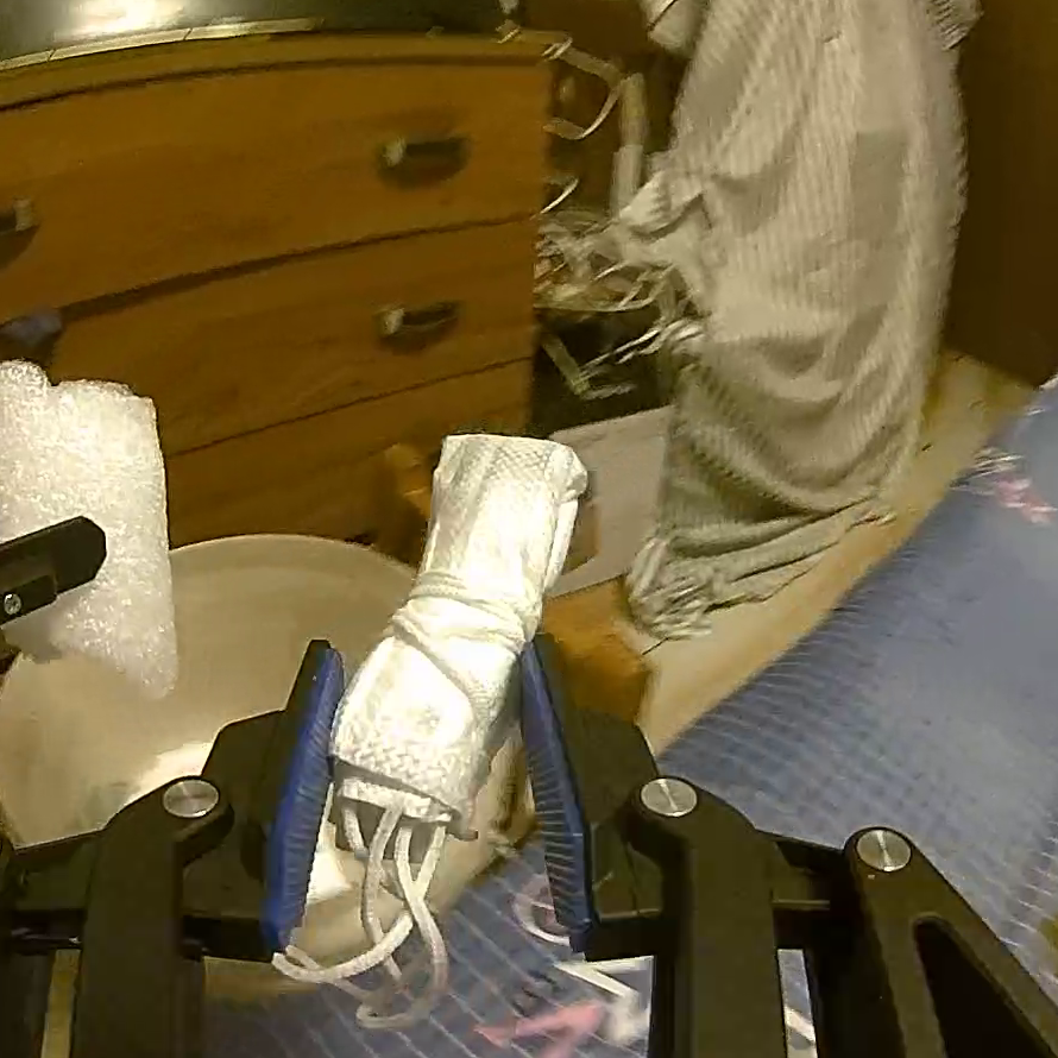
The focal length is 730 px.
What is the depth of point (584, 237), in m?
1.049
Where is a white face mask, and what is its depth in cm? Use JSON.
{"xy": [427, 711], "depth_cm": 10.8}
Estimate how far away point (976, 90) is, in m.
1.556
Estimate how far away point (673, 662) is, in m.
1.003
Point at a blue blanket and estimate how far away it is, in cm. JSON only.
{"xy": [1034, 636], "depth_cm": 35.8}
